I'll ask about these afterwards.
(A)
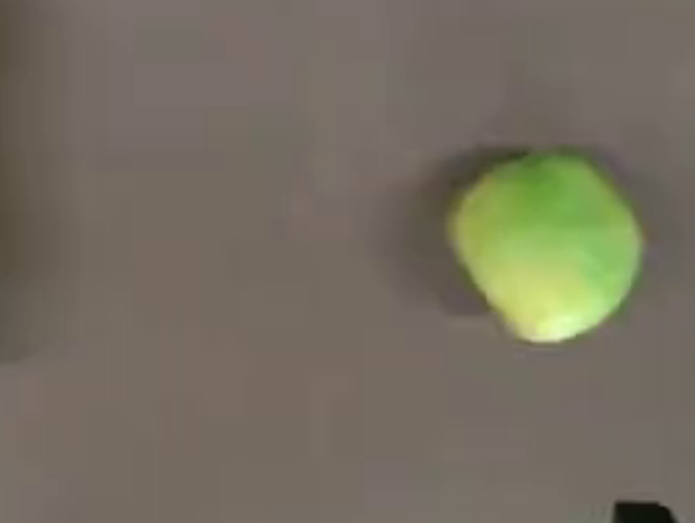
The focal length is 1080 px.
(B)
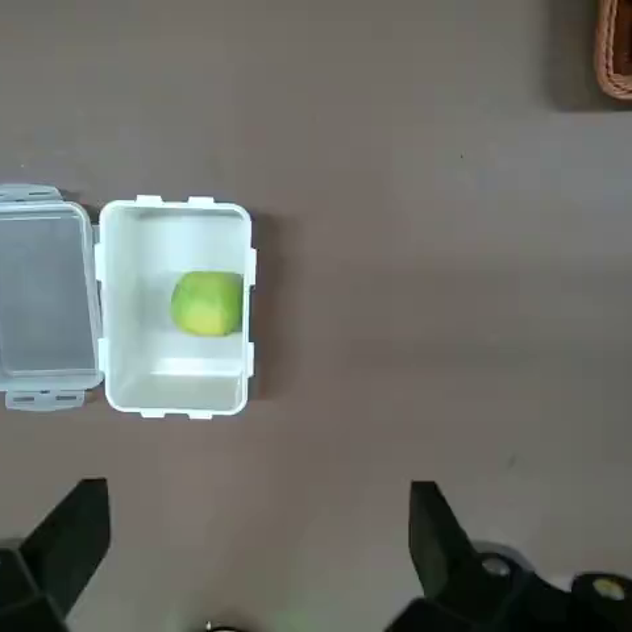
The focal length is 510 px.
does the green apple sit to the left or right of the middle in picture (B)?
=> Left
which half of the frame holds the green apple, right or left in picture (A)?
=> Right
